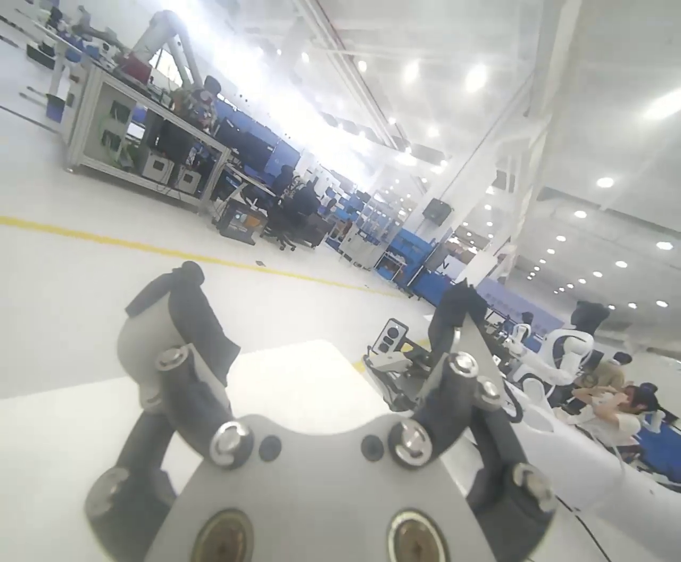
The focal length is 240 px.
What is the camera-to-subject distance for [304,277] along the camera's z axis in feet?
10.75

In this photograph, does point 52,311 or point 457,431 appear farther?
point 52,311

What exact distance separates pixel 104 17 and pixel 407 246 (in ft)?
22.98

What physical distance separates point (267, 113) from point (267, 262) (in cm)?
425.3

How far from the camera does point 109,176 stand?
2.50m

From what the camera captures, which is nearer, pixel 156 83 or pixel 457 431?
pixel 457 431

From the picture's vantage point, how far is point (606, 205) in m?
4.60

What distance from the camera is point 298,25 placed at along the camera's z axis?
16.534 ft

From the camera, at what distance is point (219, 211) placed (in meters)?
3.04

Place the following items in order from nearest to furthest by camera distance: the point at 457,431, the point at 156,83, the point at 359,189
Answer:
the point at 457,431 < the point at 156,83 < the point at 359,189

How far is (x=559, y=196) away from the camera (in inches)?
212.04

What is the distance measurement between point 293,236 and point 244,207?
126.0cm

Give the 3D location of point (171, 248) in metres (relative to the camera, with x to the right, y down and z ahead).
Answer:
(-1.319, -0.255, 2.002)

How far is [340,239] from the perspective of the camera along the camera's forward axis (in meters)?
6.43

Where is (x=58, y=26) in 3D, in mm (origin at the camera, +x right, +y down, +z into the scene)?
(-3240, -3039, 2851)

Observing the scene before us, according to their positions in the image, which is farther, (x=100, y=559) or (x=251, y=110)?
(x=251, y=110)

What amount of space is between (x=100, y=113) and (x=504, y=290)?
25.144 feet

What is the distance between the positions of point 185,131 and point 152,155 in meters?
0.52

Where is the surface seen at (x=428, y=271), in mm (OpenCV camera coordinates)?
(2646, -195, 6241)

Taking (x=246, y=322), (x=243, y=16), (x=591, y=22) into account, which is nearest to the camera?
(x=246, y=322)

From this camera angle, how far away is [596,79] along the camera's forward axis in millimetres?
3547

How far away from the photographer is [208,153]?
289.6 cm

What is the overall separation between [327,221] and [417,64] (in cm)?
371.1
